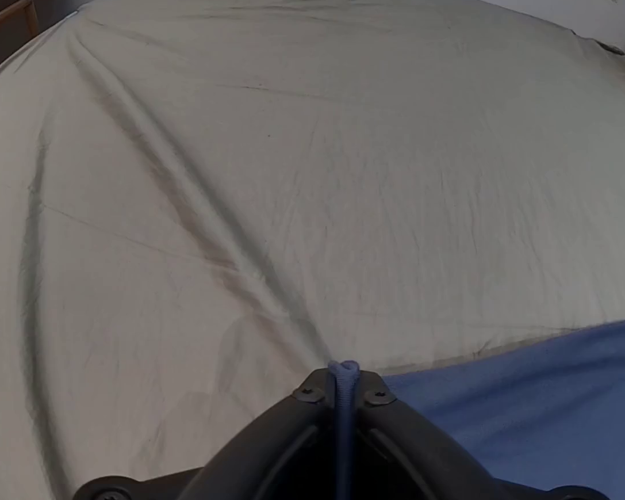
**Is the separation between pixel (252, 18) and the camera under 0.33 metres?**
no

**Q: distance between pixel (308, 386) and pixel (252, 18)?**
0.559 metres or so.

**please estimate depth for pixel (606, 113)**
Somewhere near 0.359 metres.

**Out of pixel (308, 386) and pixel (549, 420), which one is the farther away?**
That would be pixel (549, 420).

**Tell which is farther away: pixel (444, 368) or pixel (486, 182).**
The farther one is pixel (486, 182).

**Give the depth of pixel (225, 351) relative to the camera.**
It's roughly 0.162 metres from the lens.

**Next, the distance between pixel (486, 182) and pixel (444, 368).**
About 0.162 metres apart.

